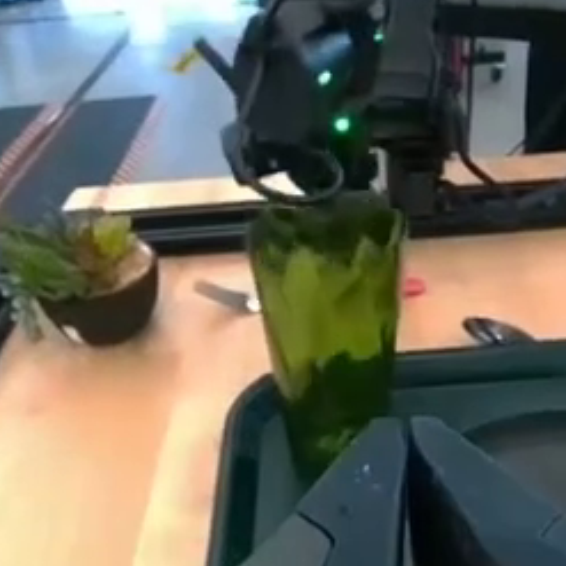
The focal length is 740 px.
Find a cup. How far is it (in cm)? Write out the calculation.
Position in the image: (324, 246)
Edge pixels: (269, 349), (398, 329)
Size in pixels = √((398 - 269)² + (349 - 329)²) = 131 px
Real size ≈ 7.4 cm
Depth = focal length · real size / size in pixels = 740 · 7.4 / 131 = 41.8 cm
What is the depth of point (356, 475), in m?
0.085
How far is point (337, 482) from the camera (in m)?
0.083
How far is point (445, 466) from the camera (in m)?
0.088
